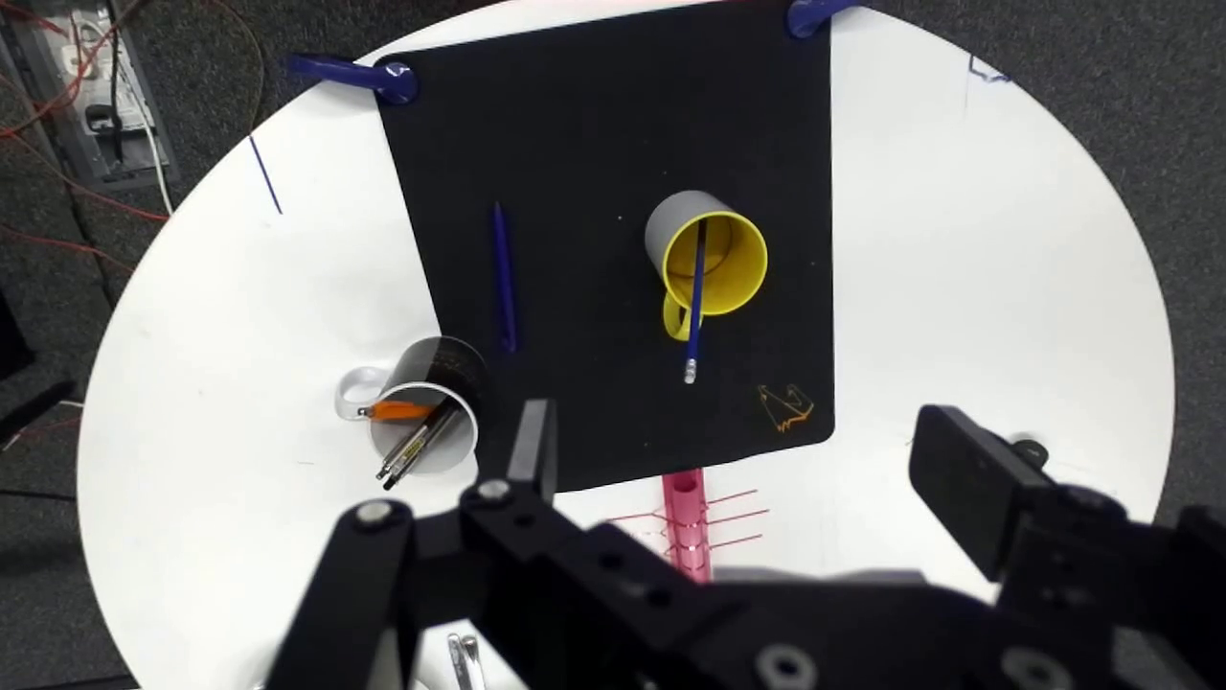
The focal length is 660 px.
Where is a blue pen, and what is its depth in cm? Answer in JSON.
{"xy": [500, 221], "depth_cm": 56.3}
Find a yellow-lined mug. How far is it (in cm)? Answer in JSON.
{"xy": [734, 257], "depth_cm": 56.7}
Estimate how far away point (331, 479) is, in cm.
65.5
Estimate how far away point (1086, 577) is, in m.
0.092
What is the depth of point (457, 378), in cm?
54.5
